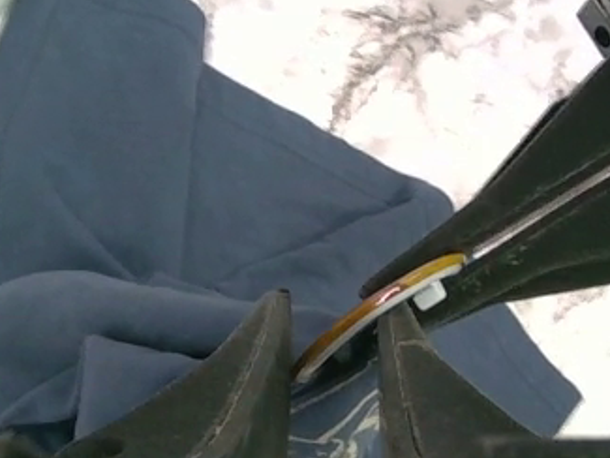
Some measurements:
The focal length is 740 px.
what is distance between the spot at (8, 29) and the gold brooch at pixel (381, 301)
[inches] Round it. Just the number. 12
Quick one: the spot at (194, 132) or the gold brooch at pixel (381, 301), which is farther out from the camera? spot at (194, 132)
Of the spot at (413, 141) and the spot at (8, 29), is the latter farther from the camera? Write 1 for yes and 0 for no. 0
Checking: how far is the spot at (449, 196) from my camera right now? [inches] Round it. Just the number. 19
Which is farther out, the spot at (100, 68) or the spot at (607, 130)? spot at (100, 68)
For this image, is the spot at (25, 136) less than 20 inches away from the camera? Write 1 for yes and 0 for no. 1
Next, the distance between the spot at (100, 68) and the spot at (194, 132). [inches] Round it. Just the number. 2
